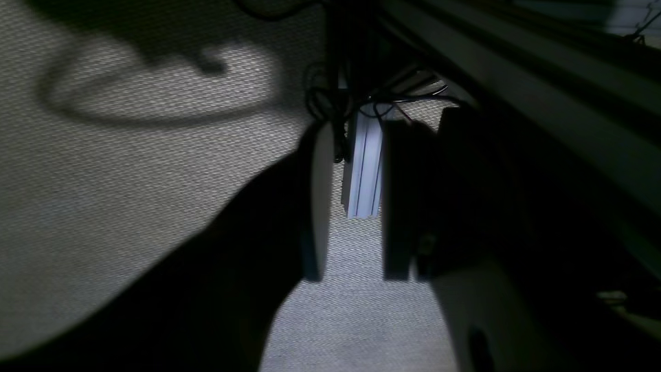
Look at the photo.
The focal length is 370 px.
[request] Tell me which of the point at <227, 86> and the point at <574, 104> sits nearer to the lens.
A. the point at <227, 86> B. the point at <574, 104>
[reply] B
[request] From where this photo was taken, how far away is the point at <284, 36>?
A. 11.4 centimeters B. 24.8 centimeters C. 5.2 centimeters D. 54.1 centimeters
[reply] D
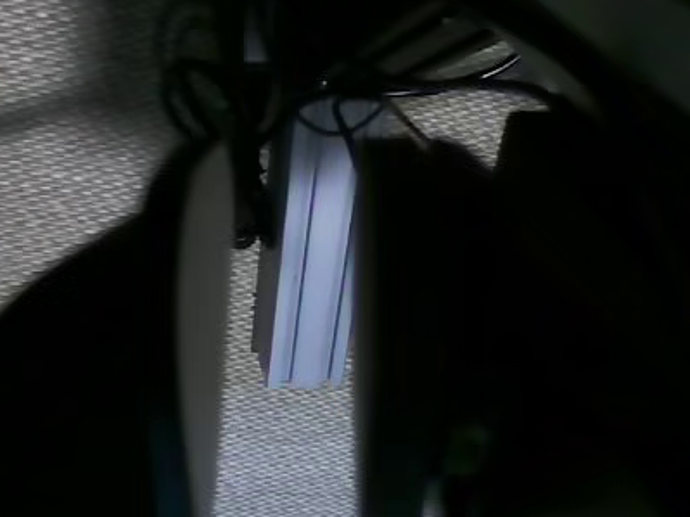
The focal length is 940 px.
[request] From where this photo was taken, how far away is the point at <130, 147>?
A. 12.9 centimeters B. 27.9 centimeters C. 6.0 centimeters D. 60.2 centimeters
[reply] D
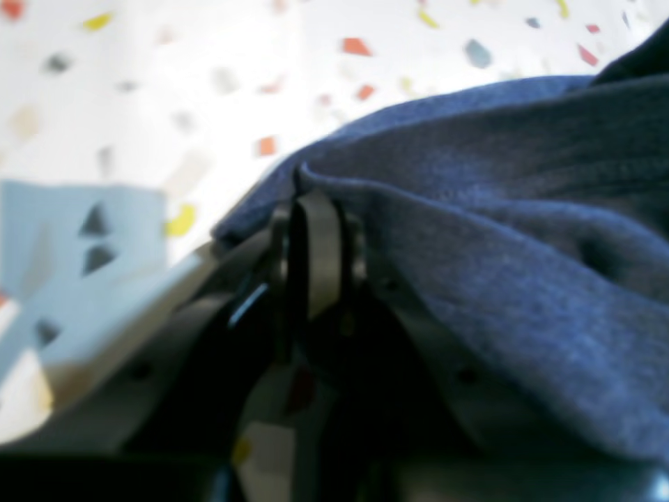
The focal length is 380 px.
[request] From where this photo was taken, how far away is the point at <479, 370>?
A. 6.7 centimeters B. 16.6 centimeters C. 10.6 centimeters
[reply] A
